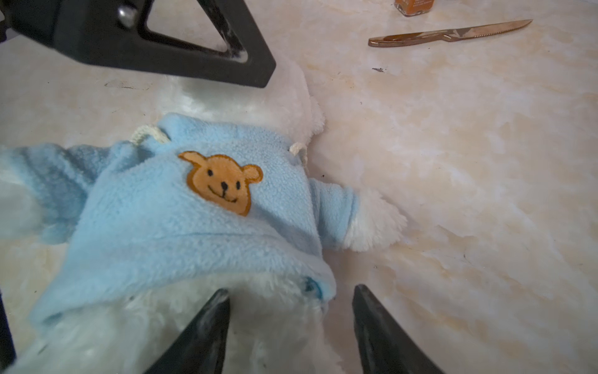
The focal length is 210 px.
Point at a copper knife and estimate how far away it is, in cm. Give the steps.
Location: (468, 33)
Endpoints: (368, 44), (525, 26)
Apparent size = √((525 − 368)² + (44 − 26)²) = 158 px
Physical size ≈ 20.7 cm
Distance from the camera = focal length × physical size ÷ apparent size = 210 × 20.7 ÷ 158 = 27.5 cm
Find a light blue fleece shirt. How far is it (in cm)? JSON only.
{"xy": [148, 235], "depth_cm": 8.0}
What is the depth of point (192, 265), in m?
0.075
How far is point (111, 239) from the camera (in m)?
0.081
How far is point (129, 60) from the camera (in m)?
0.079
